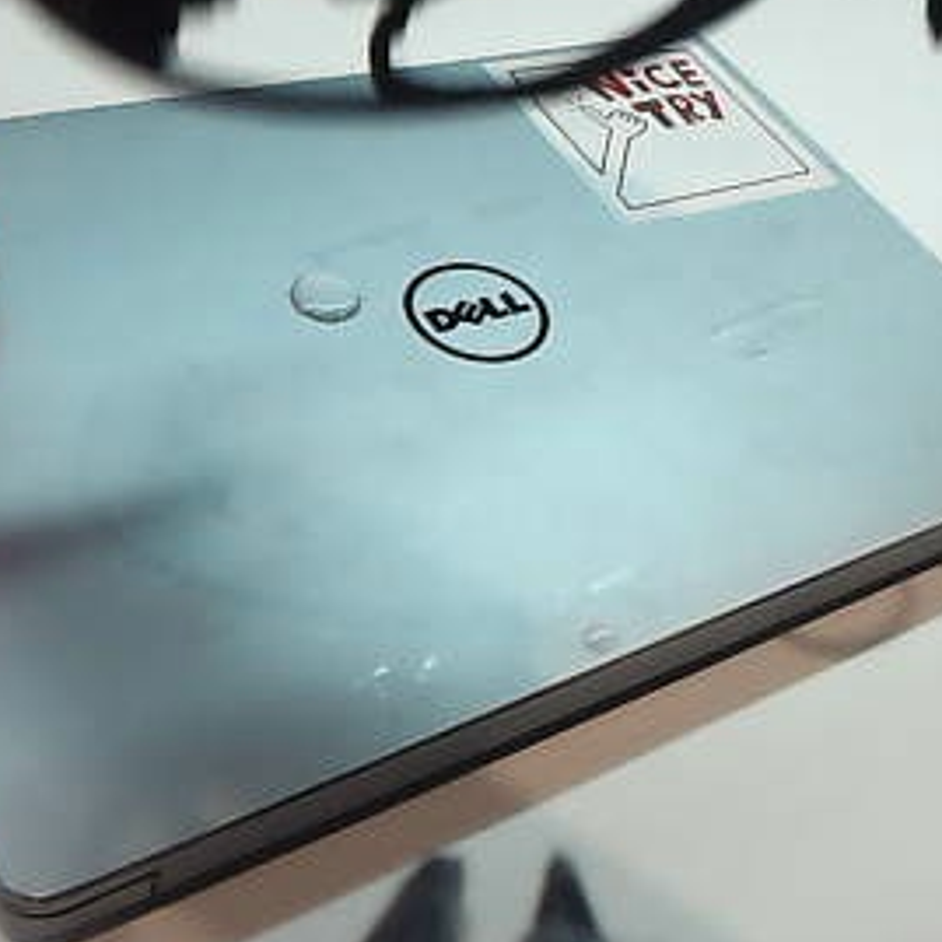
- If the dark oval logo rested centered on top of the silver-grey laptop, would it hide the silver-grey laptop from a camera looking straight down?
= no
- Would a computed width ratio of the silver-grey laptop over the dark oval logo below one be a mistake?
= yes
